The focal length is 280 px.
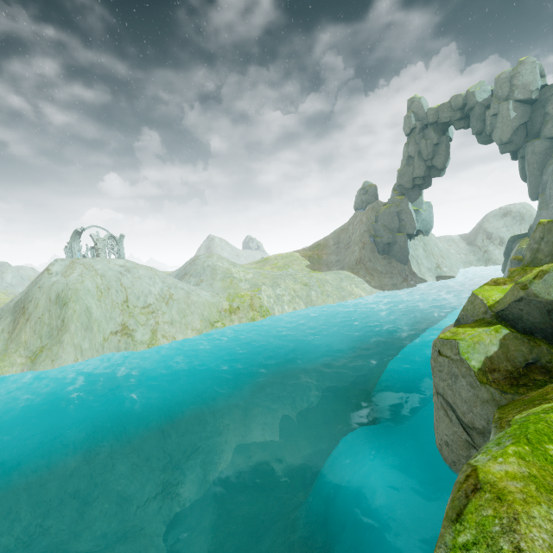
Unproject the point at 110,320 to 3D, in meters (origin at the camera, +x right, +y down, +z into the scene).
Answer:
(-15.28, 4.01, 25.41)

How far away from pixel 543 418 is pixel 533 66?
4846 centimetres

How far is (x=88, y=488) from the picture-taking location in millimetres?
16609

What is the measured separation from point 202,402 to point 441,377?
18.5 metres

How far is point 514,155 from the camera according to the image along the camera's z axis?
38.2 m

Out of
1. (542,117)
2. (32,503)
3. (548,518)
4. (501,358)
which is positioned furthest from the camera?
(542,117)

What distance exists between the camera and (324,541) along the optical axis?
10.9 metres

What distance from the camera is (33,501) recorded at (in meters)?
15.7

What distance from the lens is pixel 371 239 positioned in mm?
47562

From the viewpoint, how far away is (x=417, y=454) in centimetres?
1077

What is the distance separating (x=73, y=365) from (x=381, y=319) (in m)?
32.7

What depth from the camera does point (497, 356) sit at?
824 centimetres

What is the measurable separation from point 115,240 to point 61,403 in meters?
39.8

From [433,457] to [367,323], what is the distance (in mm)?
24549

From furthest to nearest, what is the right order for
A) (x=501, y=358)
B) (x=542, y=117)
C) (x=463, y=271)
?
1. (x=463, y=271)
2. (x=542, y=117)
3. (x=501, y=358)

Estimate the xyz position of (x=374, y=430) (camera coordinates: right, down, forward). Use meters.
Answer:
(4.94, 7.77, 13.94)

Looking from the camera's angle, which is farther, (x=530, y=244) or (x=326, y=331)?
(x=326, y=331)

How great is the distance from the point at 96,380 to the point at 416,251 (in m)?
48.8

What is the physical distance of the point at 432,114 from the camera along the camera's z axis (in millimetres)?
43375

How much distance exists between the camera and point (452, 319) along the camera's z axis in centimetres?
2481

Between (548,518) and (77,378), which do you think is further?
(77,378)

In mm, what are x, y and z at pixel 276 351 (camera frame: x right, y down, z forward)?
(45, 7771, 28750)

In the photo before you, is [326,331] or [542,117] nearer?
[326,331]
